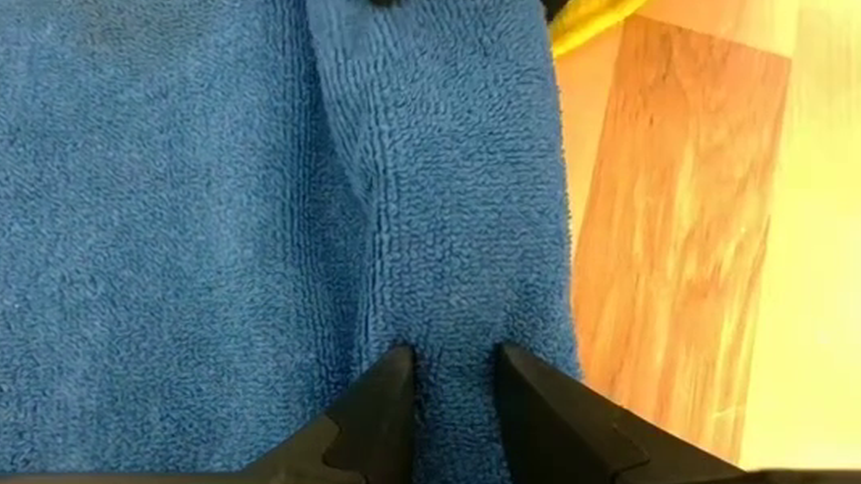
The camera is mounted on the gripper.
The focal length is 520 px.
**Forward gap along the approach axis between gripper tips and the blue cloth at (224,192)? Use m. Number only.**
0.022

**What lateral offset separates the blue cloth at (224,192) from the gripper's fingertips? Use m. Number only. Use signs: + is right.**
-0.051

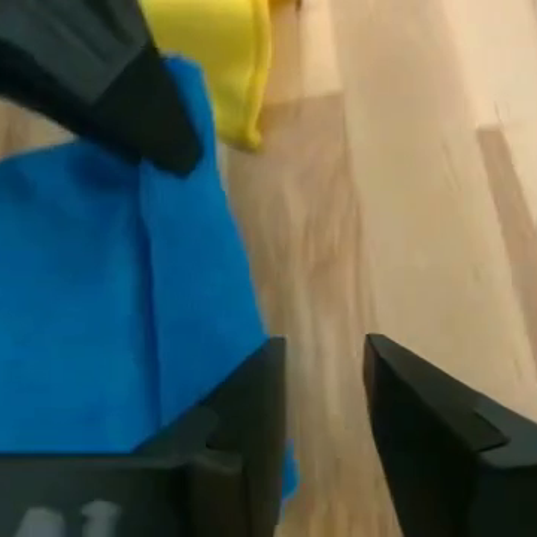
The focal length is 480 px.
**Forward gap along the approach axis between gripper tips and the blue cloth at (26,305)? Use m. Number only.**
0.072

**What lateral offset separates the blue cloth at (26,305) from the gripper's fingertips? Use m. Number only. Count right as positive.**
-0.107

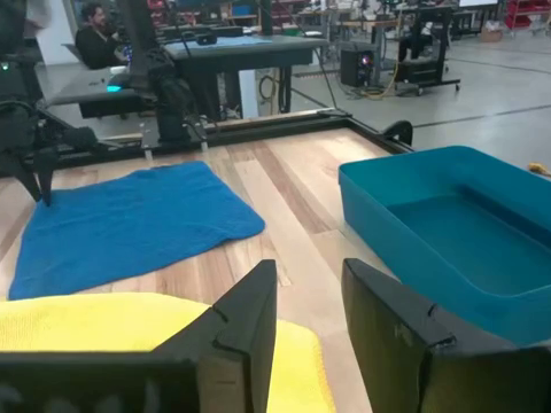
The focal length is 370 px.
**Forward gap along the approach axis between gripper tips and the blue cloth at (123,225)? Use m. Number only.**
0.353

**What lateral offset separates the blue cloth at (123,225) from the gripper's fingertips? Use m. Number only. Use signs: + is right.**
-0.207

